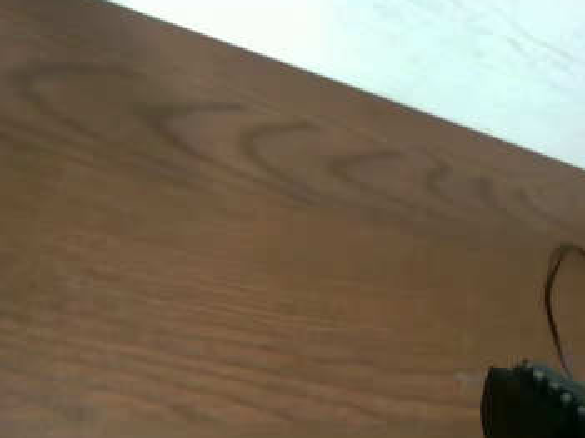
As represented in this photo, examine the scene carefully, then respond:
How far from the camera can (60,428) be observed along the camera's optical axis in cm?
36.1

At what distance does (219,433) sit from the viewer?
42.3 centimetres

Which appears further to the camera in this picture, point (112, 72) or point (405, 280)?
point (405, 280)

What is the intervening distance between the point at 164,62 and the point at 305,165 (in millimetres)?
169

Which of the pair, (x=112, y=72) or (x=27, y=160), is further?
(x=112, y=72)

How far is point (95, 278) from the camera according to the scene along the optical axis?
15.77 inches

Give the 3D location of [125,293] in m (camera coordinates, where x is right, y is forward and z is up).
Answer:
(-0.129, 0.410, -0.058)

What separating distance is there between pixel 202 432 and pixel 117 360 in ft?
0.29

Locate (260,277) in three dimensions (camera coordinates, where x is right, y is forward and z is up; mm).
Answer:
(-29, 482, -51)

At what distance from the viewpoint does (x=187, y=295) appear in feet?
1.44

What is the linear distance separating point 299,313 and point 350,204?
13.5 cm

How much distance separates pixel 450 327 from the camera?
59.7cm

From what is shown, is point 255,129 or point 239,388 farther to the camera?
point 255,129

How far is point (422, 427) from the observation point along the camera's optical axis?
1.762ft

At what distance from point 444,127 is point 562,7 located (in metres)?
0.21

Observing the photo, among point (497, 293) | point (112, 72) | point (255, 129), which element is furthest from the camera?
point (497, 293)

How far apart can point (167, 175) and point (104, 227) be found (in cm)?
7.3

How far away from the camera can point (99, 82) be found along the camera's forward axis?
1.458ft

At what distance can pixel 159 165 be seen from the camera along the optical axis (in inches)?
17.91

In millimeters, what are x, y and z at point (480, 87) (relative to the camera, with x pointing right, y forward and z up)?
(210, 625, 149)

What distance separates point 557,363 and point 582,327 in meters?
0.08

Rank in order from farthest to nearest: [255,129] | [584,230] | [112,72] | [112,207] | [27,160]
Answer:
[584,230]
[255,129]
[112,72]
[112,207]
[27,160]

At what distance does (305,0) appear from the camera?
0.48 metres
